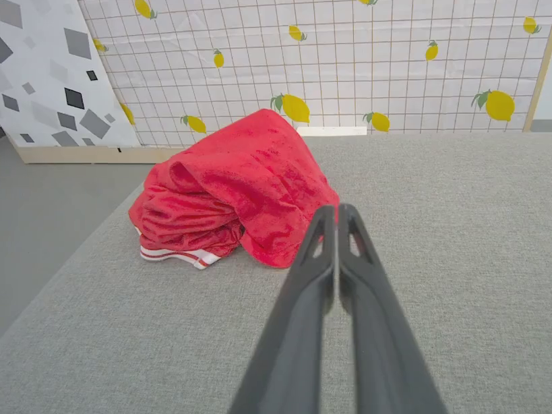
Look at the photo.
Of point 77,194 and point 128,255, the one sitting further away is point 77,194.
The distance from the camera to point 41,222 comes out to 108.7 centimetres.
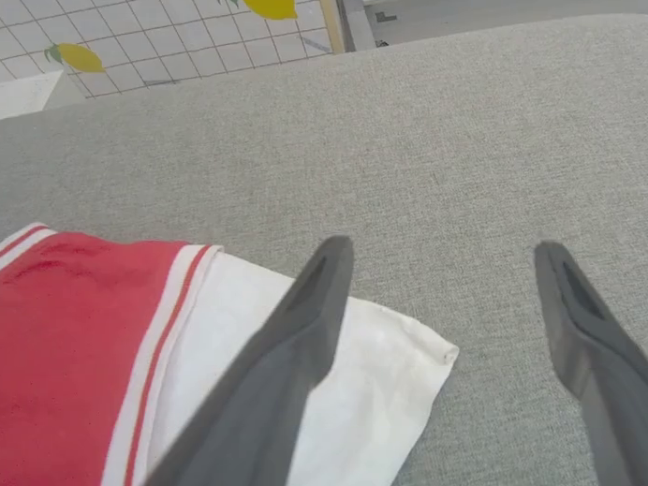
Of point 292,246 and point 478,410, the one sitting further away is point 292,246.
The distance from the camera to point 372,173 comes out to 25.1 centimetres.
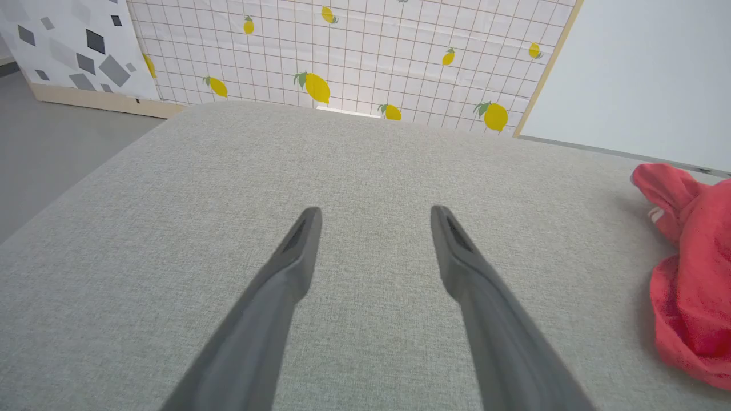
Of point 183,133 and point 582,112, the one sitting further away is point 582,112.
The distance from the camera to point 617,152 comes out to 111.2 centimetres.
